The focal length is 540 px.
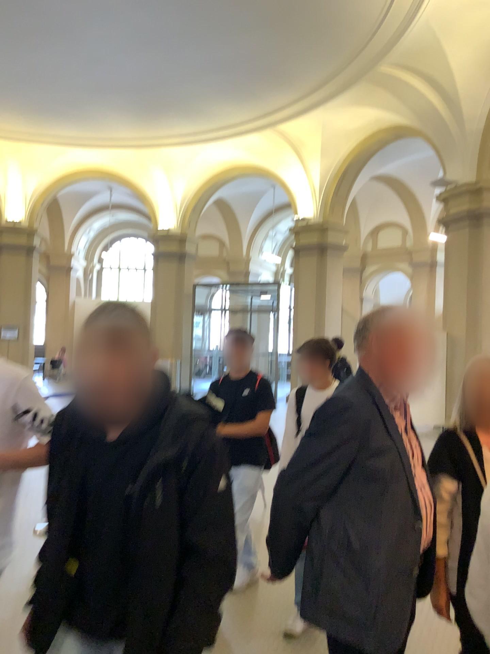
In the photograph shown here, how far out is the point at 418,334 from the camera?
173 cm

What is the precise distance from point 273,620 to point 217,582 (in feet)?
7.30

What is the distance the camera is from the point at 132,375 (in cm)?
128

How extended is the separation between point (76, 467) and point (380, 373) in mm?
932

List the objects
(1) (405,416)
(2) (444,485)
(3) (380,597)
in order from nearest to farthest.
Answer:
1. (3) (380,597)
2. (1) (405,416)
3. (2) (444,485)

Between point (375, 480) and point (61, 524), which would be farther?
point (375, 480)

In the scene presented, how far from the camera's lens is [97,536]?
1364mm

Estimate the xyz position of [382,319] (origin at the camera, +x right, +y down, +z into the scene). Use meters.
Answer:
(0.43, -0.02, 1.71)

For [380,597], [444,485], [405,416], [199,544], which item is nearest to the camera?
[199,544]

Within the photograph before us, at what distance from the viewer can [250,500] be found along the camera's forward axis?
3529 millimetres

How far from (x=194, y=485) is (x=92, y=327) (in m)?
0.47

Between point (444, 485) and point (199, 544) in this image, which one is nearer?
point (199, 544)

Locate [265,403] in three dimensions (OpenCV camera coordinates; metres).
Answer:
(0.12, 0.50, 3.48)

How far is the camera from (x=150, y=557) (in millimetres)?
1307

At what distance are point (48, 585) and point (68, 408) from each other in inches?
16.7

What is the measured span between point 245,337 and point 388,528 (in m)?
2.08

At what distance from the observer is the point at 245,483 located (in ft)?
11.4

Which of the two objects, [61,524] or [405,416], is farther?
[405,416]

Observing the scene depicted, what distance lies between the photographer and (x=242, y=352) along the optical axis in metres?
3.51

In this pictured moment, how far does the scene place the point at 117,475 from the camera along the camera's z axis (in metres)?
1.35

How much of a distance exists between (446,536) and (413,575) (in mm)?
503

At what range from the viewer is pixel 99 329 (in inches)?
48.3

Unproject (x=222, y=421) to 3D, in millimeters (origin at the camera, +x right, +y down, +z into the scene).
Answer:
(-152, 609, 3439)
